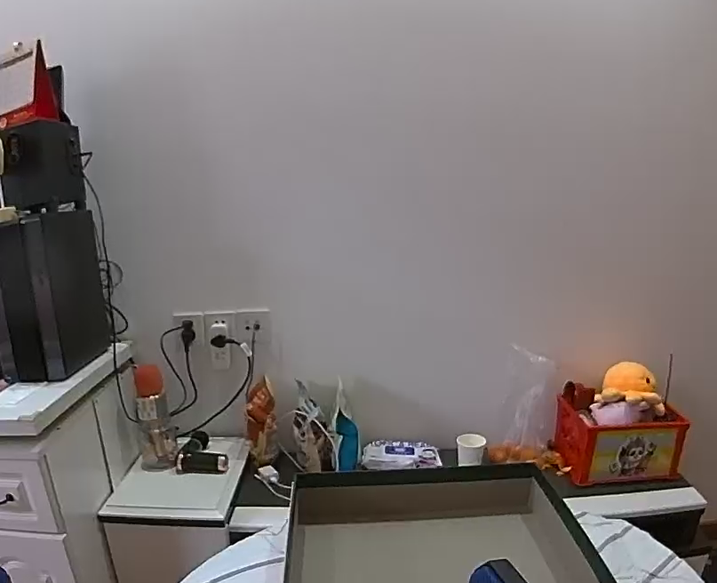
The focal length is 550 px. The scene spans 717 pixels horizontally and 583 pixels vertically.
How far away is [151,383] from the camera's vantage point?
1.199 m

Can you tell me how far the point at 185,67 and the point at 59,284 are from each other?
633mm

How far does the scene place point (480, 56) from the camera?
1269 millimetres

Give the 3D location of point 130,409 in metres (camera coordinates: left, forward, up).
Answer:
(0.560, 1.243, -0.282)

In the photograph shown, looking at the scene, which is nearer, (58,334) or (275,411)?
(58,334)

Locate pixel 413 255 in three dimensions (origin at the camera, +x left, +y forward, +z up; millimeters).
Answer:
(-135, 1334, 89)

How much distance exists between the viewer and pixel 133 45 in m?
1.240

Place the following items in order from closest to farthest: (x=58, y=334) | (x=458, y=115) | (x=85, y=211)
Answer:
(x=58, y=334), (x=85, y=211), (x=458, y=115)

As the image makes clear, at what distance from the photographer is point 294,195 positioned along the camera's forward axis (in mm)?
1311

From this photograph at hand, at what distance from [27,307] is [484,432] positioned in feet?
3.751

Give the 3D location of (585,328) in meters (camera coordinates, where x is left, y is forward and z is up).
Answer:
(-0.601, 1.354, -0.069)

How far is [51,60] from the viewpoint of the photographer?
1.233 meters

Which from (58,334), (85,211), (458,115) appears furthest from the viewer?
(458,115)

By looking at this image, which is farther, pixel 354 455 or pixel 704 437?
pixel 704 437

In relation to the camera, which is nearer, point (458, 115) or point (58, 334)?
point (58, 334)

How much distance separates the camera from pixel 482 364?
4.491 feet

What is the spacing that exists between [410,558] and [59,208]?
3.419 ft

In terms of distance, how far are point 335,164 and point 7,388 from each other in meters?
0.911

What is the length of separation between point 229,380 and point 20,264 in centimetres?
60.7

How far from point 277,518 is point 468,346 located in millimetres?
630

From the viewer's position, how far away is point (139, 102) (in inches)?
49.73

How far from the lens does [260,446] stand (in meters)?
1.304

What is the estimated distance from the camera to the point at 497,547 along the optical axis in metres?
0.508
